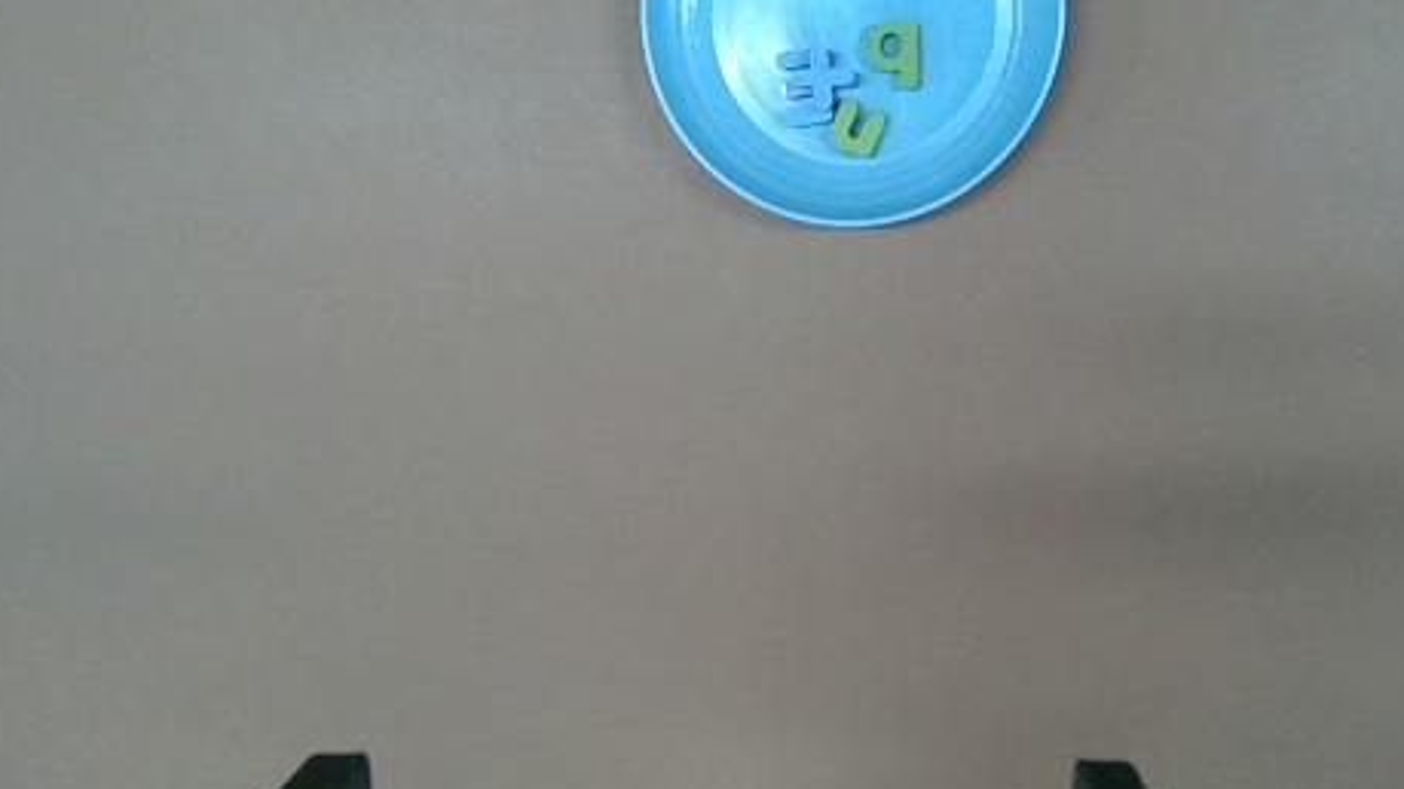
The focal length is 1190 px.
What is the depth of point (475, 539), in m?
0.634
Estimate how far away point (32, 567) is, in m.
0.655
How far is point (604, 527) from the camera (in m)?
0.629
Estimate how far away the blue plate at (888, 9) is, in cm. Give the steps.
Real size ≈ 19.8 cm
Edges: (643, 9), (1062, 9)
Size in pixels = 1062 − 643 = 419 px
Depth = focal length × real size / size in pixels = 1190 × 19.8 / 419 = 56.2 cm
